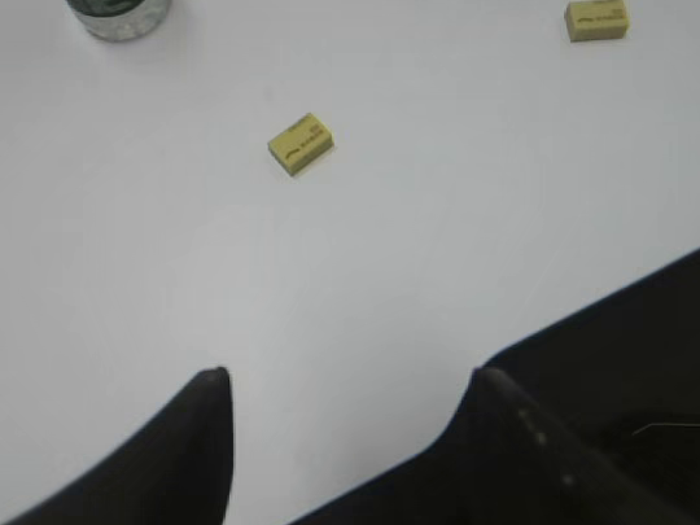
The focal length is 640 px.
i need the depth for point 635,22
In inches, please. Reply in plain English.
The camera is separated from point 635,22 by 15.3 inches.
i need the depth for point 407,388
In inches, please. Reply in plain English.
The camera is separated from point 407,388 by 12.4 inches.
i need the depth for point 476,349
In inches, please. Reply in plain English.
The camera is separated from point 476,349 by 12.7 inches.
